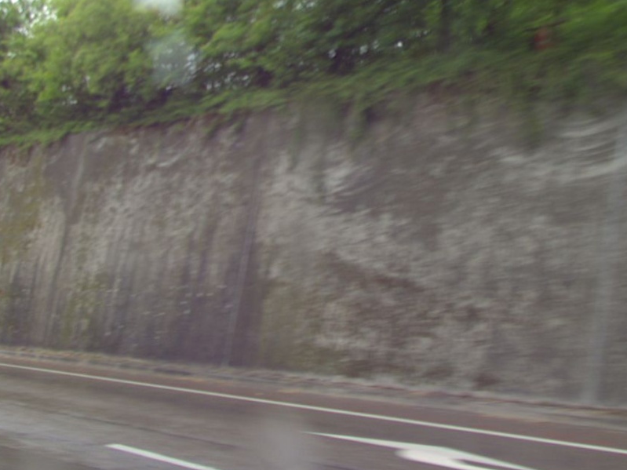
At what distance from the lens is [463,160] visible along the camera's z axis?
10850 mm

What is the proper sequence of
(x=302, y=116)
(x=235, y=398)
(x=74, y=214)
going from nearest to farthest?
(x=235, y=398) < (x=302, y=116) < (x=74, y=214)

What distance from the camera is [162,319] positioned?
1408cm

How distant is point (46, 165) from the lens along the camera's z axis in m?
18.4

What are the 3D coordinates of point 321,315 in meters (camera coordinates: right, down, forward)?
(0.10, 1.17, 11.68)

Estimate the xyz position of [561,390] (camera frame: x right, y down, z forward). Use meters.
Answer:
(2.80, 1.73, 9.09)

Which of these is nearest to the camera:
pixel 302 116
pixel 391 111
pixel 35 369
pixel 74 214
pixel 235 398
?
pixel 235 398

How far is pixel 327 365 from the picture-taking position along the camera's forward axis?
11348 mm

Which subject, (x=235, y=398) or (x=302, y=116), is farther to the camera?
(x=302, y=116)

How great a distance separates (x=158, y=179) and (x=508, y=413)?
8787 mm

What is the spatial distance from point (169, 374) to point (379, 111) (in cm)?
538

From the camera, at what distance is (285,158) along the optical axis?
1310cm

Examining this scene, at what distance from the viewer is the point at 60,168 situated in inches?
710

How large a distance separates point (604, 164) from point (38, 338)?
12.3 metres

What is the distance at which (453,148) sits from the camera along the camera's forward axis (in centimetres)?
1098

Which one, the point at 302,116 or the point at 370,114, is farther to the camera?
the point at 302,116

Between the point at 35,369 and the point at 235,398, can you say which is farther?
the point at 35,369

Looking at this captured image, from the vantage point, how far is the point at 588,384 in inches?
352

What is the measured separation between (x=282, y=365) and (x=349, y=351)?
1.28 m

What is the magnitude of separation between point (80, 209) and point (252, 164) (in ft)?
17.4

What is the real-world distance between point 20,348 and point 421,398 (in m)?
10.8

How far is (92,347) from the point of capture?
15.3 m

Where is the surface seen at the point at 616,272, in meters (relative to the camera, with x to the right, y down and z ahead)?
(3.38, 0.42, 9.11)
